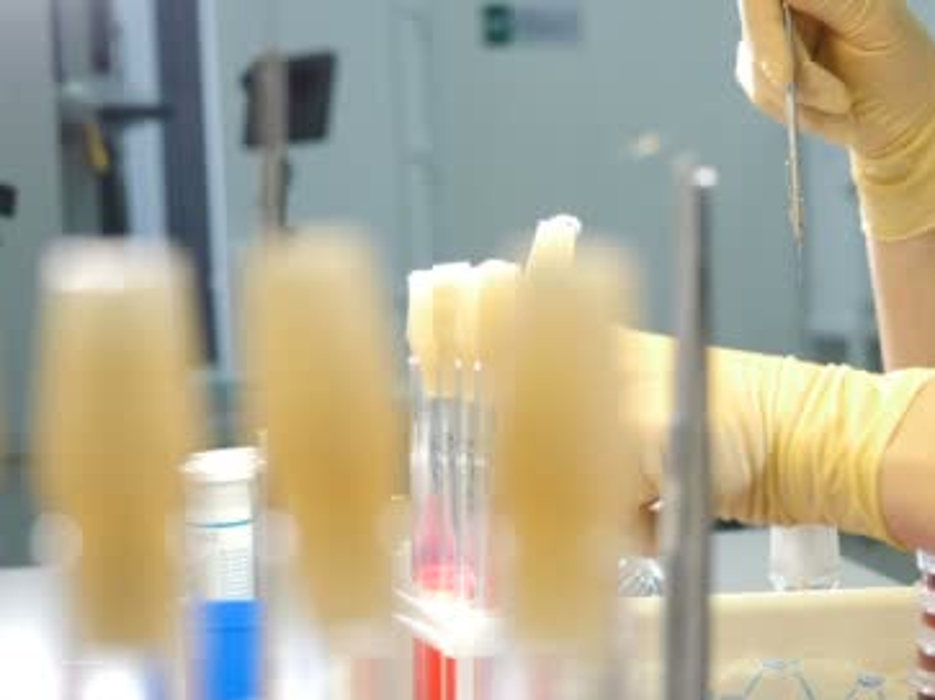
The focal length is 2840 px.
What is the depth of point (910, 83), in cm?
127.0
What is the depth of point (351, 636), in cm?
65.8
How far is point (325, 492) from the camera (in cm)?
64.2
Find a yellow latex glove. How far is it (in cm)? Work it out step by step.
Location: (779, 433)
Opposite edges: (629, 400), (879, 456)
Size in pixels = √((879 - 629)² + (456 - 400)²) = 256 px
Real size ≈ 8.3 cm
Distance from the camera = focal length × real size / size in pixels = 2840 × 8.3 / 256 = 92.1 cm
